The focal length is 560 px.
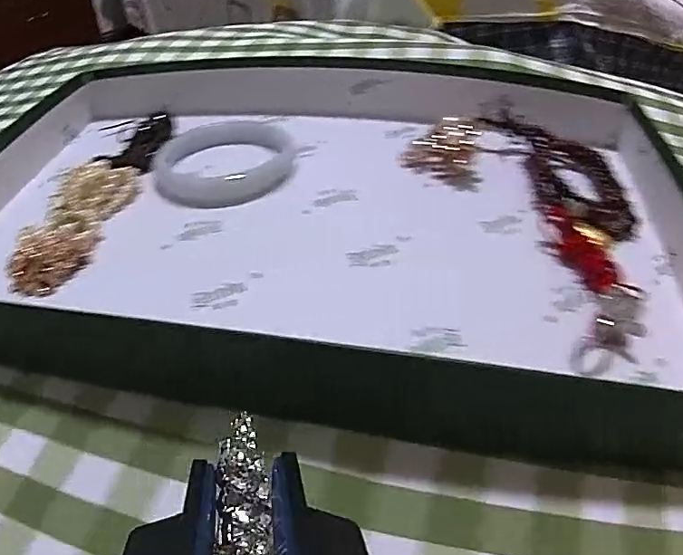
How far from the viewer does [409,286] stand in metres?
0.200

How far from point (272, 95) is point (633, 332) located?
0.229 m

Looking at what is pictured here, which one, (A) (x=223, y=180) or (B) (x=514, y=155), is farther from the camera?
(B) (x=514, y=155)

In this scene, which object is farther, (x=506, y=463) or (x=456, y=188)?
(x=456, y=188)

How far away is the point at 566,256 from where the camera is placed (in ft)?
0.687

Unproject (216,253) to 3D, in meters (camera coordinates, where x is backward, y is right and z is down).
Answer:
(-0.215, -0.049, -0.010)

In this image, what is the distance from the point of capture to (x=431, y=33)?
1.615 feet

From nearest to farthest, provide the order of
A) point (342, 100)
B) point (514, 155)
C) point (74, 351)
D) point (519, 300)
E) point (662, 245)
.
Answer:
point (74, 351) → point (519, 300) → point (662, 245) → point (514, 155) → point (342, 100)

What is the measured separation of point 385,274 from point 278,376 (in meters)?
0.075

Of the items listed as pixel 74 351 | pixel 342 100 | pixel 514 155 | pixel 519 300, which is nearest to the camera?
pixel 74 351

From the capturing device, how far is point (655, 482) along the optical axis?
0.453 ft

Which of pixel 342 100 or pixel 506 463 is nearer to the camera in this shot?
pixel 506 463

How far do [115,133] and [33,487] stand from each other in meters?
0.236

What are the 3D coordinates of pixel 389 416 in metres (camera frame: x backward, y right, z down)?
(-0.145, 0.013, 0.037)

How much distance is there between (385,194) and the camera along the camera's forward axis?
0.246 meters

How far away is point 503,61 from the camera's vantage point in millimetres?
364

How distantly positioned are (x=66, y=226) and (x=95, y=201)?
1.9 cm

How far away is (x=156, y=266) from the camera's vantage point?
0.210 m

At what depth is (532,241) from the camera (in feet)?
0.722

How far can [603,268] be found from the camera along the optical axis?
194 mm

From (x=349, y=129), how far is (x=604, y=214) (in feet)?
0.463

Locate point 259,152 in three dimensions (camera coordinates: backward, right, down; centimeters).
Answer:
(-27.9, -4.0, -6.5)

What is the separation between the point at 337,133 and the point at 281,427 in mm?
184
